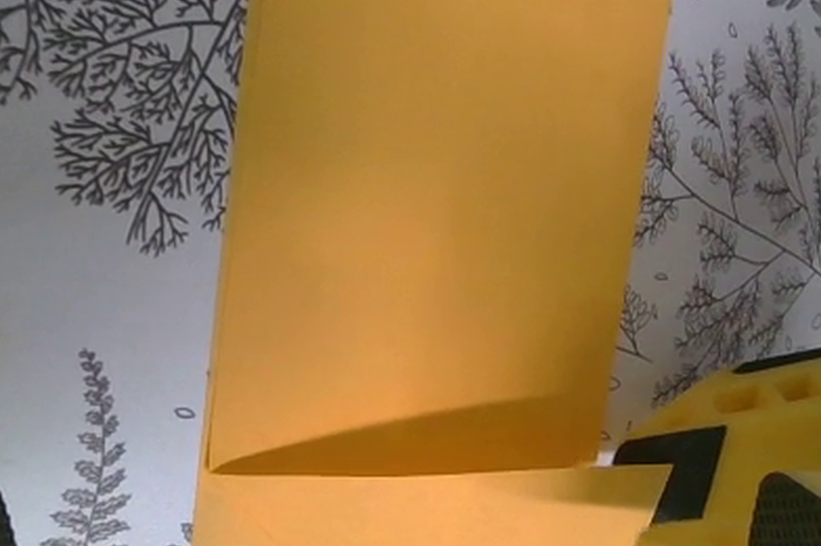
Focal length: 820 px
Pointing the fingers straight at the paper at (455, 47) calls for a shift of 1.4 centimetres right and 3.6 centimetres up.
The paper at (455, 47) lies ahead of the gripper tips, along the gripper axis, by 7.1 centimetres.
